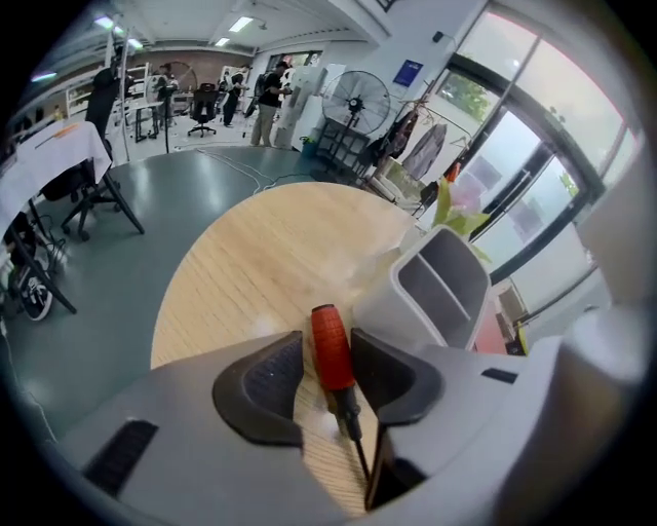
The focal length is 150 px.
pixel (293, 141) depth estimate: 97.2 inches
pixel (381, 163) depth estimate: 63.0 inches
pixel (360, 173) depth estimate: 93.7 inches
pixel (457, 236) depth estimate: 5.9 inches
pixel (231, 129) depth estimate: 102.5 inches
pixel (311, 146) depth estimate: 87.0 inches
